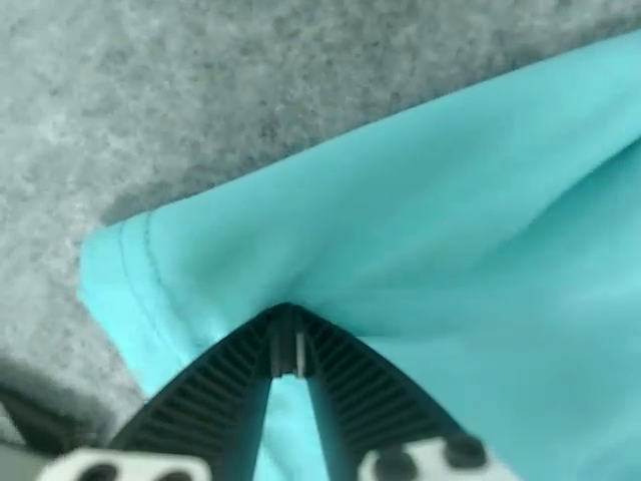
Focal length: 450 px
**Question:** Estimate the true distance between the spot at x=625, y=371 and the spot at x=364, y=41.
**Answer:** About 11.2 centimeters.

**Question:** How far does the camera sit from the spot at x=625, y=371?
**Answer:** About 12.5 centimeters.

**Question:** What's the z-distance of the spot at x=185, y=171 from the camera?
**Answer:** About 11.3 centimeters.

